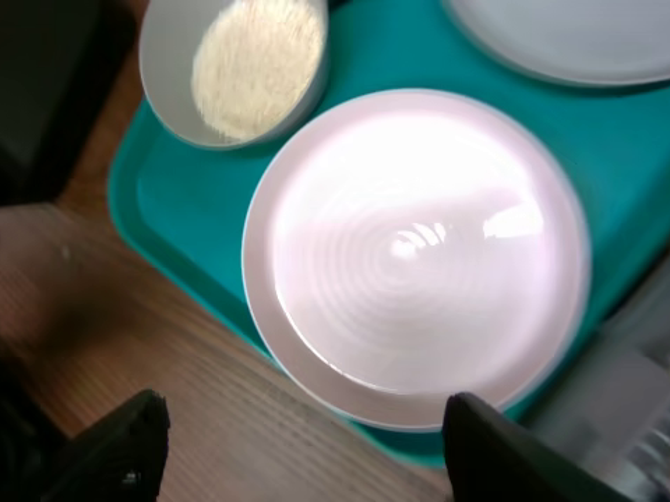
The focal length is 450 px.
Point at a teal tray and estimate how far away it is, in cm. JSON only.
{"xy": [645, 144], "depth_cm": 22.4}
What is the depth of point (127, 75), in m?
0.339
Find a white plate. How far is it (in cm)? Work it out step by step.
Location: (415, 236)
Opposite edges: (252, 310), (577, 204)
Apparent size = √((577 − 252)² + (310 − 204)²) = 342 px
True size ≈ 18.7 cm
Depth = focal length × true size ÷ apparent size = 450 × 18.7 ÷ 342 = 24.6 cm
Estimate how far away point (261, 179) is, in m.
0.273
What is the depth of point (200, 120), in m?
0.296
